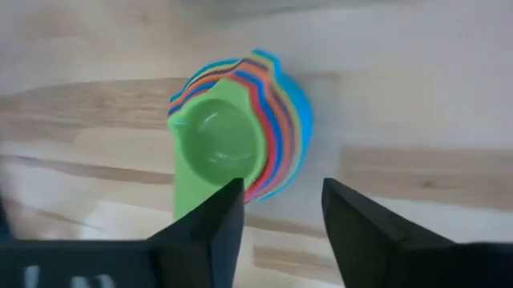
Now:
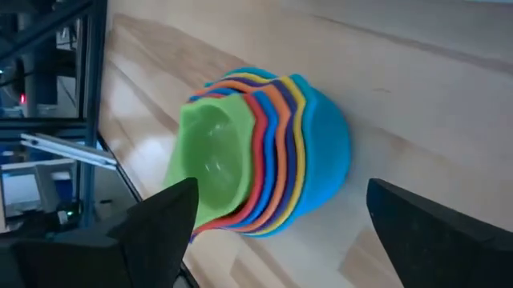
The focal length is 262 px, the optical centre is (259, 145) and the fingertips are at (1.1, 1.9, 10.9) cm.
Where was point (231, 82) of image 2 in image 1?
[205, 78]
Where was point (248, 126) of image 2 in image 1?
[245, 97]
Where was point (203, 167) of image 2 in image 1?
[209, 161]
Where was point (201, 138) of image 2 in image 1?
[195, 137]
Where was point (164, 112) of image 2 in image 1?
[108, 167]
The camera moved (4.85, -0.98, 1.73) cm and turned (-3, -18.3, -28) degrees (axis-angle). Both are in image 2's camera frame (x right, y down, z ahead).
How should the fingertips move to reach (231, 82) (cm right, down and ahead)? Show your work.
Match in image 1: (205, 78)
Lens distortion: small
Corrected for the turn = (205, 78) rotated by (3, 18.3, 28) degrees = (328, 66)
Disparity in x = 328 - 231 = 97 px
Pixels from centre = 328 - 259 = 69 px
Depth = (focal length * move right - pixels from centre * move ahead) / disparity = (262 * 4.85 - 69 * 1.73) / 97 = (1270.7 - 119.37) / 97 = 1151.33 / 97 = 11.9 cm
Right of the camera = (x - centre x) * depth / focal length = (231 - 259) * 11.9 / 262 = -1.3 cm
Down from the camera = (y - centre y) * depth / focal length = (82 - 145) * 11.9 / 262 = -2.9 cm
From the fingertips = (right, down, depth) - fingertips = (-1.3, -2.9, 11.9) - (1.1, 1.9, 10.9) = (-2.4, -4.8, 1.0) cm
Would closing now pinch that exact spot? no
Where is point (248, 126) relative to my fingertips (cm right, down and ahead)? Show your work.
Match in image 1: (245, 97)
Lens distortion: small
Corrected for the turn = (245, 97) rotated by (3, 18.3, 28) degrees = (357, 100)
Disparity in x = 357 - 248 = 109 px
Pixels from centre = 357 - 259 = 98 px
Depth = (focal length * move right - pixels from centre * move ahead) / disparity = (262 * 4.85 - 98 * 1.73) / 109 = (1270.7 - 169.54) / 109 = 1101.16 / 109 = 10.1 cm
Right of the camera = (x - centre x) * depth / focal length = (248 - 259) * 10.1 / 262 = -0.4 cm
Down from the camera = (y - centre y) * depth / focal length = (126 - 145) * 10.1 / 262 = -0.7 cm
From the fingertips = (right, down, depth) - fingertips = (-0.4, -0.7, 10.1) - (1.1, 1.9, 10.9) = (-1.5, -2.6, -0.8) cm
Would closing now pinch that exact spot? no
